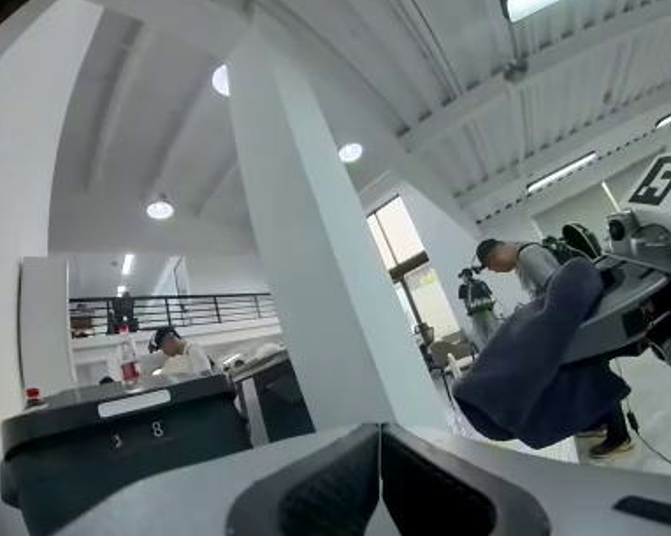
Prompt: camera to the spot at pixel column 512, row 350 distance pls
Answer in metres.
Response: 0.135 metres

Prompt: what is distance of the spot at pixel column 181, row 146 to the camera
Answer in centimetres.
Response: 345.8 centimetres

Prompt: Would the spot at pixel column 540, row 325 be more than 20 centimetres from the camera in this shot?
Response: No

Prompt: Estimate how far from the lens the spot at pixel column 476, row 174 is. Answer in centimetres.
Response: 323.1 centimetres

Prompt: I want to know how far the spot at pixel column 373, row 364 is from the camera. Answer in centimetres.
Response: 46.3 centimetres

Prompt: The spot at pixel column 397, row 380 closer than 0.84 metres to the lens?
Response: Yes

